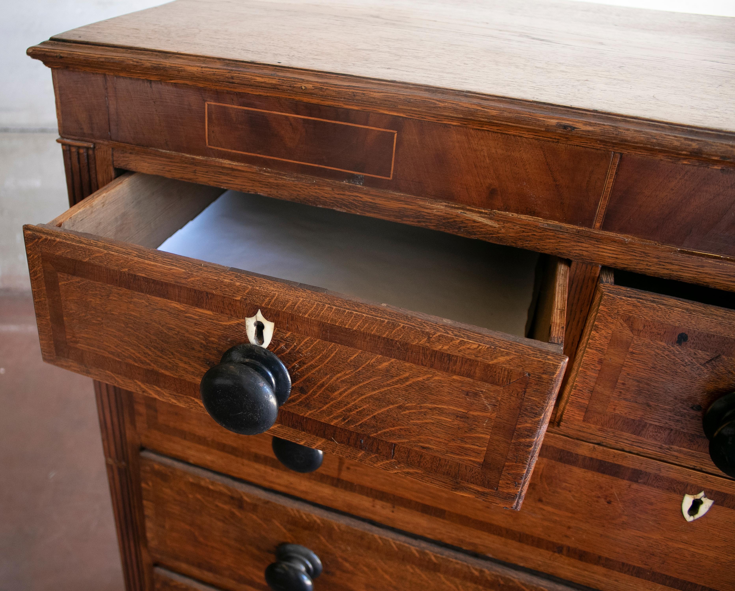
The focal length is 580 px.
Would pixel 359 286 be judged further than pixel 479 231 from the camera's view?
Yes

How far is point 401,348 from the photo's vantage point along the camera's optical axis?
0.33 meters

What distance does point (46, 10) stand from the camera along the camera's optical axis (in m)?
1.24

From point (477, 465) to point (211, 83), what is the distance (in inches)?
12.2

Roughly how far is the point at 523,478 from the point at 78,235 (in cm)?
32

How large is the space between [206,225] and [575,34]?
395mm

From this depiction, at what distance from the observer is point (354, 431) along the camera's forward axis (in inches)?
14.7

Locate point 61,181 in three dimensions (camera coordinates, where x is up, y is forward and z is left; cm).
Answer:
(28, 144, 76)

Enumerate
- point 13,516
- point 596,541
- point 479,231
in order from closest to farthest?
point 479,231 < point 596,541 < point 13,516

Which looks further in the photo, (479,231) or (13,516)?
(13,516)

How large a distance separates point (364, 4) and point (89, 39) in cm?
31

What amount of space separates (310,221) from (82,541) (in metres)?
0.76

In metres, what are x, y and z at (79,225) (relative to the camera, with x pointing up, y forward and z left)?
(0.05, 0.42, 0.21)

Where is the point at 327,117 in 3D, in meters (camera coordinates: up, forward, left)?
(0.12, 0.39, 0.03)

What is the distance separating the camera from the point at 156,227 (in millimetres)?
517

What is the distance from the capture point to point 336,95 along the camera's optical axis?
0.38 meters

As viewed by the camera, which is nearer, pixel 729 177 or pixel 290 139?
pixel 729 177

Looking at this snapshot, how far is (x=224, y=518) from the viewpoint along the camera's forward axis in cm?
59

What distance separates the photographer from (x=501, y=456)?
0.35m

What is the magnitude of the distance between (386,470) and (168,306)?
0.58 feet

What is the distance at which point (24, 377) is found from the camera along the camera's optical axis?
51.2 inches

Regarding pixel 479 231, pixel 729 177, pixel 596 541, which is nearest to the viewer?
pixel 729 177

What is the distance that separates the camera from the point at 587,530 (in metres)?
0.48
